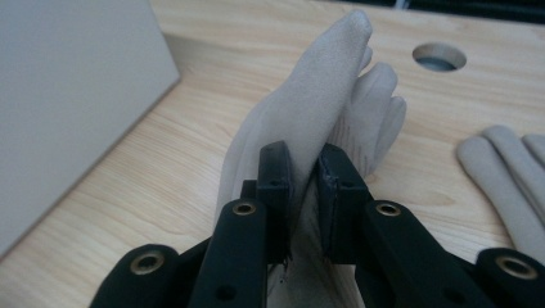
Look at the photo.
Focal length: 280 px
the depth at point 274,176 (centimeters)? 8.0 centimeters
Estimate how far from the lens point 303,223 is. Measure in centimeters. 9.4 centimeters
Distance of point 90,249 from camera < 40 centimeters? yes
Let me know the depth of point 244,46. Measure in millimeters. 323 millimeters
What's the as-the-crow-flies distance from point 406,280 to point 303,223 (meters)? 0.045 meters
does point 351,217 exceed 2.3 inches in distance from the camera yes
